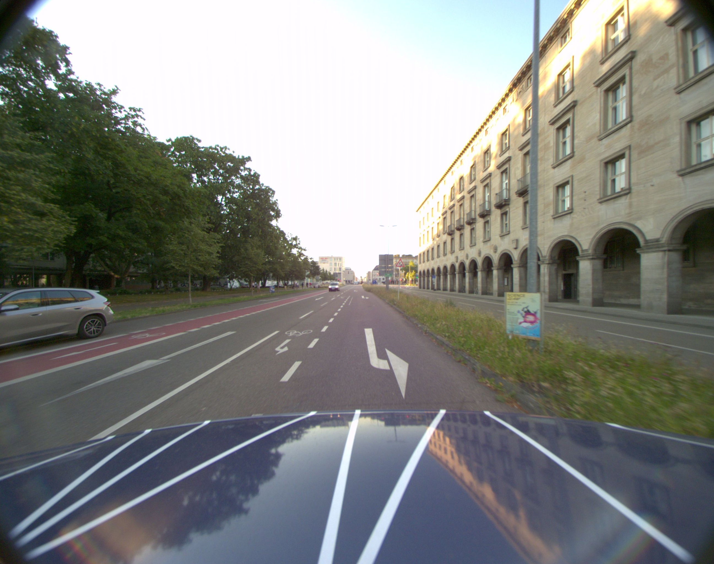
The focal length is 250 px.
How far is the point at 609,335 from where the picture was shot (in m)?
8.17

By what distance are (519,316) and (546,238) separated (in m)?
19.3

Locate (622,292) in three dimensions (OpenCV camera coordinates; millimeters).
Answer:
(18201, 535, 17285)

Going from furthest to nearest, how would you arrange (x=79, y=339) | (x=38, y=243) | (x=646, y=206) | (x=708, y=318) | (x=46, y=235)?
(x=646, y=206) > (x=708, y=318) > (x=38, y=243) > (x=46, y=235) > (x=79, y=339)

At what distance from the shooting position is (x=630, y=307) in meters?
15.6

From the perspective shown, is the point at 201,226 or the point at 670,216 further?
the point at 201,226

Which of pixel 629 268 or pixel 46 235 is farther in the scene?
pixel 629 268

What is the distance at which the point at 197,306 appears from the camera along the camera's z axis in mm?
17787

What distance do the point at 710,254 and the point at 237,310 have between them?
1048 inches

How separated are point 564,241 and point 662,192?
6.40 meters

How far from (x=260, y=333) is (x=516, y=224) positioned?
24.6m

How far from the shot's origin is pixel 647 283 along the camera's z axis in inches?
504

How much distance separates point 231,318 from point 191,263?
826cm

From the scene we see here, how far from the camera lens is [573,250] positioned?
21467mm

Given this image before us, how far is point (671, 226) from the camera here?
38.6 ft

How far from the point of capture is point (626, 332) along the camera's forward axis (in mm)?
8729

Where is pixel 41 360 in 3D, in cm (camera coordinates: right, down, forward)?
(-754, 181, 596)

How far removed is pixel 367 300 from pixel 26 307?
18.1 metres

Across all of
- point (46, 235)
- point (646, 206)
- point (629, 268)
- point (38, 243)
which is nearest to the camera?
point (46, 235)

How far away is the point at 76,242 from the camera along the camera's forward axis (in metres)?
13.9

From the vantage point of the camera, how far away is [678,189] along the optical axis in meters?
11.5

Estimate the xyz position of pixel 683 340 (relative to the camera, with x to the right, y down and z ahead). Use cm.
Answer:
(991, 170, 766)

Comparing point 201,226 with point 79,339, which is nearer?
point 79,339
